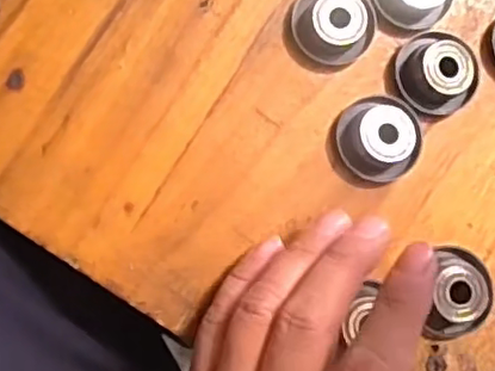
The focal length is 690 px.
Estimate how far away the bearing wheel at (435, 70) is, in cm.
26.9
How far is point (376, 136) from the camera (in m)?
0.257
